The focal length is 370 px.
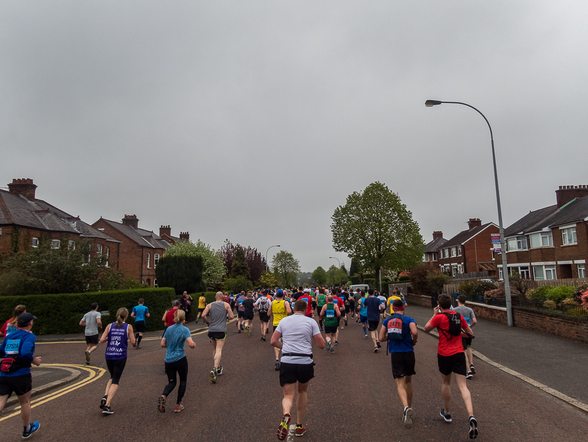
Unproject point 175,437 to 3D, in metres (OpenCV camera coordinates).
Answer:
(-1.55, 2.84, 4.82)

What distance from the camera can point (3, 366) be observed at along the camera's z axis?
490cm

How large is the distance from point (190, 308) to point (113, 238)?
911 inches

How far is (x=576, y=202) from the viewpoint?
3231cm

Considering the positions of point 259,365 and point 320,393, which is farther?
point 259,365

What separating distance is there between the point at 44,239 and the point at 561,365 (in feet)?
83.9

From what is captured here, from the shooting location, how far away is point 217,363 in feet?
26.5

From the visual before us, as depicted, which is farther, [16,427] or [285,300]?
[285,300]

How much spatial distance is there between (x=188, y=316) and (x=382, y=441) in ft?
62.7

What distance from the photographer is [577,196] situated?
3403cm

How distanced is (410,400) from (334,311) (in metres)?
5.36

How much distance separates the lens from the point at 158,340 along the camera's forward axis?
1579 centimetres

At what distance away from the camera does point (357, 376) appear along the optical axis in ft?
25.9

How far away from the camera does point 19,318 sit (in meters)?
5.12

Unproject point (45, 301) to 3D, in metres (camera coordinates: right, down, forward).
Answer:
(-12.27, 3.96, 18.08)

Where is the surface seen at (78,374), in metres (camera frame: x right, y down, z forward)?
(-5.37, 3.81, 9.13)

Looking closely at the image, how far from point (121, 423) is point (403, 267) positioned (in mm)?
38874

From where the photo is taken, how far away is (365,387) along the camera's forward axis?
6977 millimetres

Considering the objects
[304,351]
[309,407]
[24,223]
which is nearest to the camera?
[304,351]

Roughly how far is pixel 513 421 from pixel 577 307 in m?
8.98

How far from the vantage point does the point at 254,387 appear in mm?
7188

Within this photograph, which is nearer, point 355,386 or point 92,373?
point 355,386

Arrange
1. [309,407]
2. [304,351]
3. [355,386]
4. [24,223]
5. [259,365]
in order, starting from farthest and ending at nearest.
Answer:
1. [24,223]
2. [259,365]
3. [355,386]
4. [309,407]
5. [304,351]
